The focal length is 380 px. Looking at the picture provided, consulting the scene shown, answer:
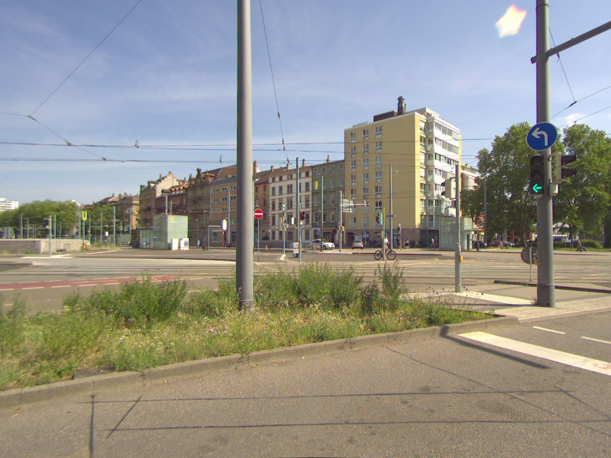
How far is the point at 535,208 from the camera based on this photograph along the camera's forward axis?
62.9 meters

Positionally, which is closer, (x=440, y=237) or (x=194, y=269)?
(x=194, y=269)

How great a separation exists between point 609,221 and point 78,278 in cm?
7959

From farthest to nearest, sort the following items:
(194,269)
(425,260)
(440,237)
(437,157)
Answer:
(437,157)
(440,237)
(425,260)
(194,269)

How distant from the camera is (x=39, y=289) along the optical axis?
10.4 meters

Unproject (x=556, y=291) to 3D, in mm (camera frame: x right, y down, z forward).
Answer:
(6609, 1587, 9679)

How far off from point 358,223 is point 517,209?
28002 mm

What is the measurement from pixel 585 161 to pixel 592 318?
64.6m

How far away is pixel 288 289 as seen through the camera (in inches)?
281

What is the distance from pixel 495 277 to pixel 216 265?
41.9 feet

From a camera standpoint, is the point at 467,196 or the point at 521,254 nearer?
the point at 521,254

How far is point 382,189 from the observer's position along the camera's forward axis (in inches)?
2722

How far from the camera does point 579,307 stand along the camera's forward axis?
7.55 meters

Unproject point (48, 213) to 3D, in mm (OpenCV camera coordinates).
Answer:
(-22372, -1256, 33536)

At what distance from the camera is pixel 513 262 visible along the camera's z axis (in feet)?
68.4

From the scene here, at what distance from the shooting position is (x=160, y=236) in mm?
47141

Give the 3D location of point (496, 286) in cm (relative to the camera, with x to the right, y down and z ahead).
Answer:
(562, 163, 1087)

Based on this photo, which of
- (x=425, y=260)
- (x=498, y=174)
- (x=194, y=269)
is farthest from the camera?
(x=498, y=174)

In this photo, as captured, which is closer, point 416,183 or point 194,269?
point 194,269

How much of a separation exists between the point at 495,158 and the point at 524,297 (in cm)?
6104

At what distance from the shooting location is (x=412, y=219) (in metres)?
64.9

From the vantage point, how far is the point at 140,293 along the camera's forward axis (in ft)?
20.0

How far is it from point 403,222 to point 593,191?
28.2 m
